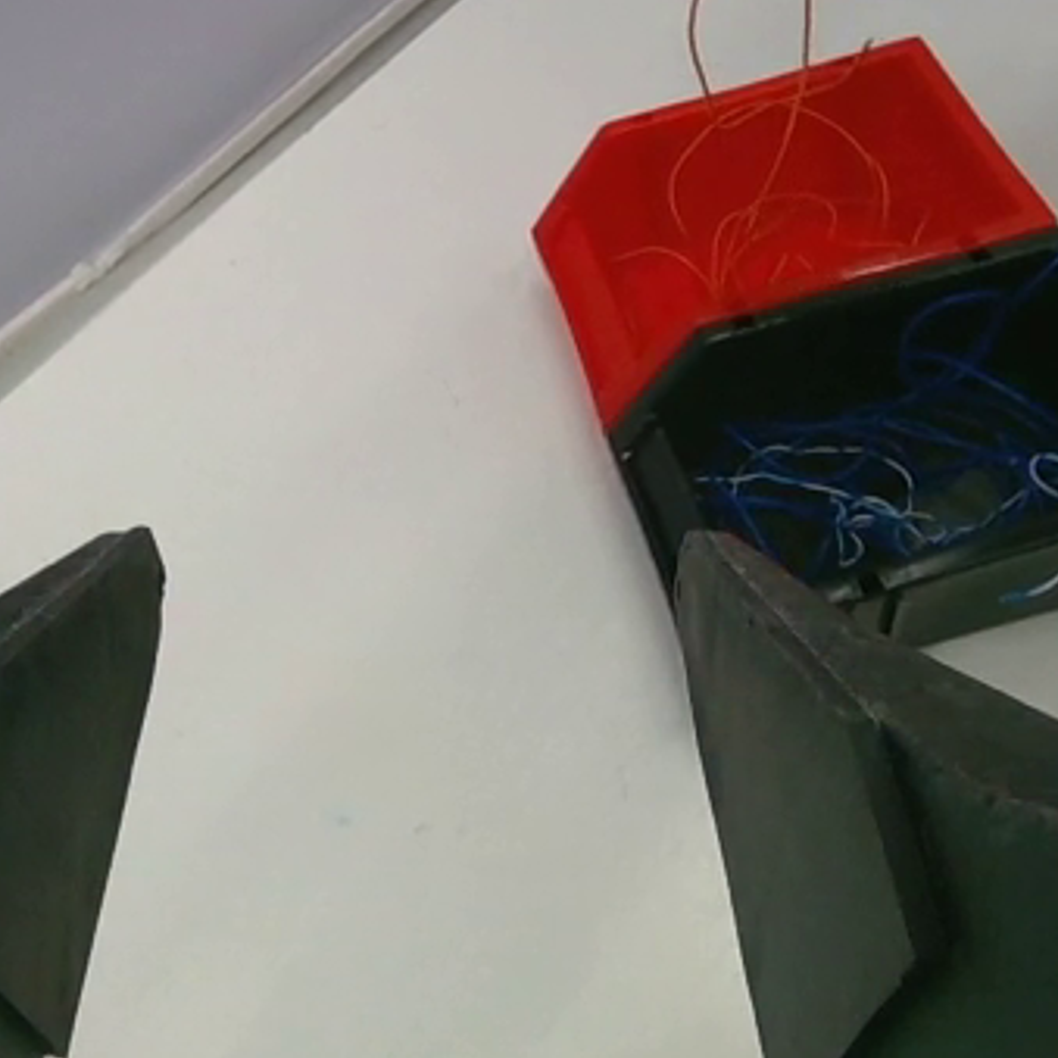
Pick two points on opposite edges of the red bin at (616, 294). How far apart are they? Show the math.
Real size: about 18.3 cm
Opposite edges: (561, 299), (975, 109)
Size in pixels = sqrt((975 - 561)^2 + (299 - 109)^2) = 456 px
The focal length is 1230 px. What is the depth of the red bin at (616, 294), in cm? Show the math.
Depth = focal length * real size / size in pixels = 1230 * 18.3 / 456 = 49.4 cm
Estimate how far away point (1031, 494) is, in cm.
44.4
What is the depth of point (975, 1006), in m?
0.066
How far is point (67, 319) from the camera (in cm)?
63.3
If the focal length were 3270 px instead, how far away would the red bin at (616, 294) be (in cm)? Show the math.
Depth = focal length * real size / size in pixels = 3270 * 18.3 / 456 = 131.2 cm
